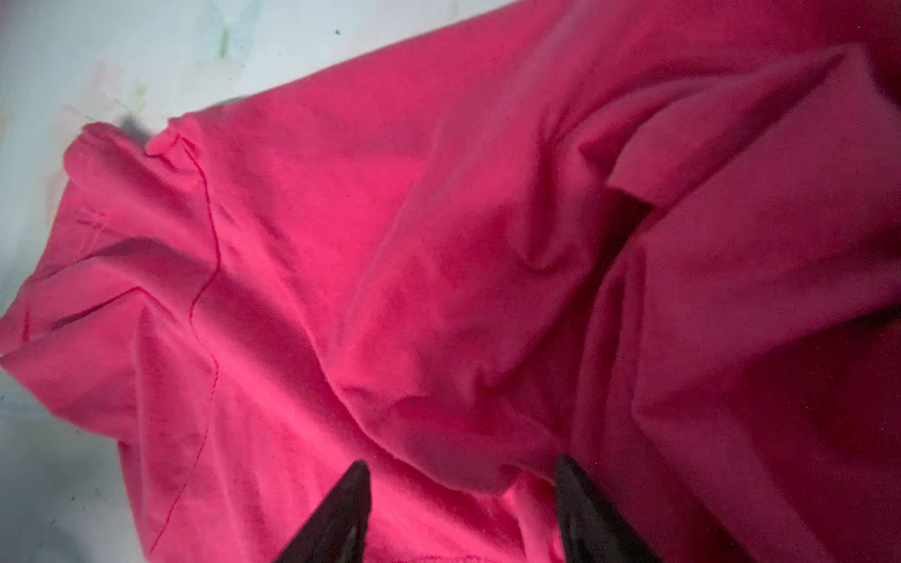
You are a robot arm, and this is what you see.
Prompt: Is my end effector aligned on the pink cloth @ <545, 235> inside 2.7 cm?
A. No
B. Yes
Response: A

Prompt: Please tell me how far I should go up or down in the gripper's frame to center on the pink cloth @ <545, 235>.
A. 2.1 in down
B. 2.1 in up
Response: B

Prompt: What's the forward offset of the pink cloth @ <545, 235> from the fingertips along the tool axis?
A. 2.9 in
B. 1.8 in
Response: B

